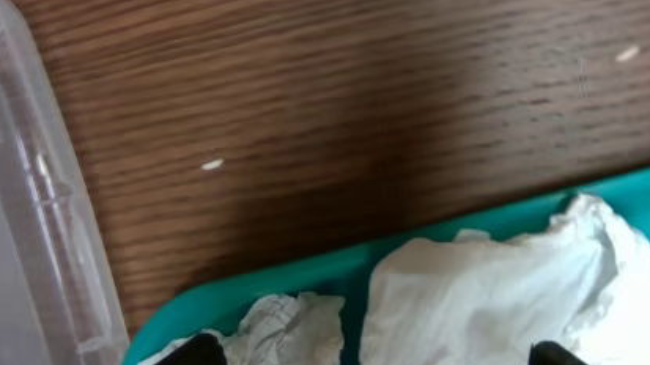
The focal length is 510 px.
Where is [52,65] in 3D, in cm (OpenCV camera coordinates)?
(-8.4, -3.7, 16.8)

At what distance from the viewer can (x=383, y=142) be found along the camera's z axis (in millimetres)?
146

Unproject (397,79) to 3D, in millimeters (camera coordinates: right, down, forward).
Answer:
(21, -29, 143)

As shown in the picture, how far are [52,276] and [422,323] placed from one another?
0.123 m

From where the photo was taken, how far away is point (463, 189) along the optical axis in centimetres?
14.2

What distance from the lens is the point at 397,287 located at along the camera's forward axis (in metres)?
0.120

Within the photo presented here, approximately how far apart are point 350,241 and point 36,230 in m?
0.101

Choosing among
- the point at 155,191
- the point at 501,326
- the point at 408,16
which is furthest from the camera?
the point at 155,191

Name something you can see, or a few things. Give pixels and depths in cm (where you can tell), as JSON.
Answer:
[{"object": "clear tub", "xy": [14, 211]}, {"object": "crumpled white napkin", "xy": [504, 307], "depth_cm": 11.8}]

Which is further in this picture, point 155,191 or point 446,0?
point 155,191

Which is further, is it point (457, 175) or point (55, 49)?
point (55, 49)

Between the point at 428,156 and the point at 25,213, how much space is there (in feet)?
0.422

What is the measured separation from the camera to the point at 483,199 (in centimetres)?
14.1

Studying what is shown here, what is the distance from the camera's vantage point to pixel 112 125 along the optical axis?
6.52 inches

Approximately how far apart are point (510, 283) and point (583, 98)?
0.183 ft

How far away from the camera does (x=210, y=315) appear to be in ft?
0.481

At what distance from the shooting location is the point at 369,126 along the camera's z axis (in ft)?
0.481

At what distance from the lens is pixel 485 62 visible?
0.449 ft
